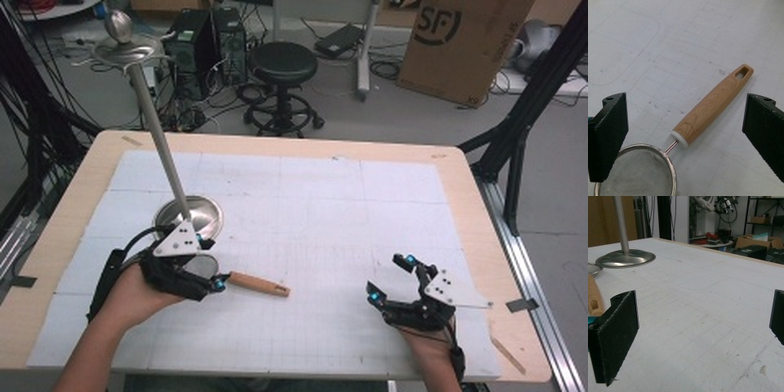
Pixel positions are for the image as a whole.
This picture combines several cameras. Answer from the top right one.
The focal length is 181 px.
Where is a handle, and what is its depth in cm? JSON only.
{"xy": [714, 107], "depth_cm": 17.8}
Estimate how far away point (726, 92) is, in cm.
18.7
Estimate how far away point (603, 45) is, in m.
0.267
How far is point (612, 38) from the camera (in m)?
0.273
